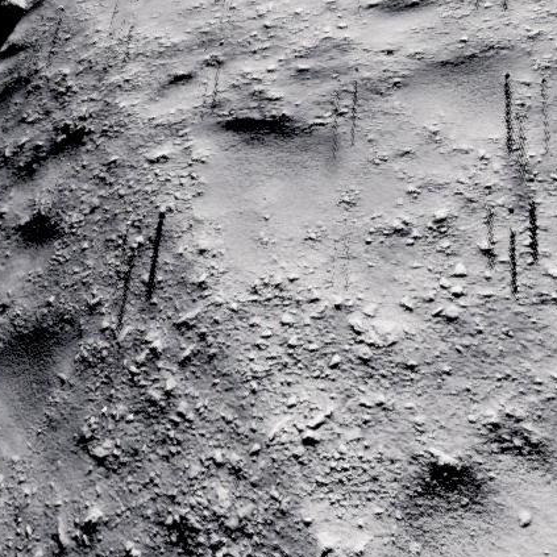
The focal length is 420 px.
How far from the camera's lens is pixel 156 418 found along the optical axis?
284 centimetres

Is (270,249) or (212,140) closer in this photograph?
(270,249)

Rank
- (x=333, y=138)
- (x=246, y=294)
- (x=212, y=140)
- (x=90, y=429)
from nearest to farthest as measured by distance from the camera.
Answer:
1. (x=246, y=294)
2. (x=90, y=429)
3. (x=333, y=138)
4. (x=212, y=140)

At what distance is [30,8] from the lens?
6.67 meters

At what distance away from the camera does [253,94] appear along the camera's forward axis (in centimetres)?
378

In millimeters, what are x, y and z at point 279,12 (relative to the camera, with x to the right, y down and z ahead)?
(13, -2955, 4350)

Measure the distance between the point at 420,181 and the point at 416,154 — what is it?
246mm

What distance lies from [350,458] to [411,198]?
1684 mm

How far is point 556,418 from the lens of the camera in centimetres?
213

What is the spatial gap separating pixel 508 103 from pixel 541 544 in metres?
2.76

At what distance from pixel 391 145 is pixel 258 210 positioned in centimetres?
113

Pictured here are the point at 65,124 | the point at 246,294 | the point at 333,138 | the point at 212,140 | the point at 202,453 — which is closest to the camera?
the point at 202,453

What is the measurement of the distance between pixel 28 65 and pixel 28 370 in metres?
4.61

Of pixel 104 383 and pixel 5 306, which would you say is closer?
pixel 104 383

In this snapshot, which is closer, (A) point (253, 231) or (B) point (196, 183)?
(A) point (253, 231)

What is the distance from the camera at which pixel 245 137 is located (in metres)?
3.52

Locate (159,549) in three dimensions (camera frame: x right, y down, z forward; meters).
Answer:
(-0.65, 1.48, 2.57)

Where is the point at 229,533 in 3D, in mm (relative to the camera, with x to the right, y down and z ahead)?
(-249, 1319, 2410)

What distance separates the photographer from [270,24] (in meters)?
4.28

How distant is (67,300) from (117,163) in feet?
4.28

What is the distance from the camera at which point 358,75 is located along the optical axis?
3.51 meters

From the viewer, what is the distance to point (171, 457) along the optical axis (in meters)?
2.70

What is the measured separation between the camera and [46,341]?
3.53 m
